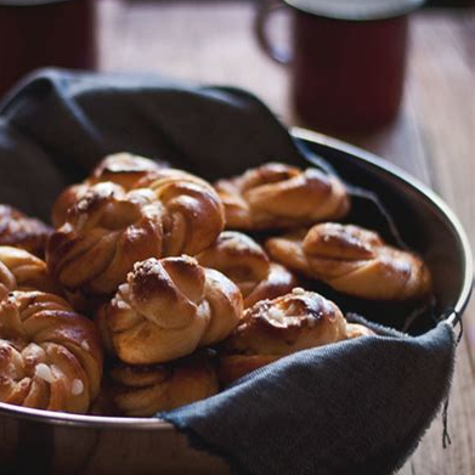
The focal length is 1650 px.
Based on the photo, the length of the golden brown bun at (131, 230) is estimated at 7.6 cm.
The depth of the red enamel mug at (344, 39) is 93.2 cm.
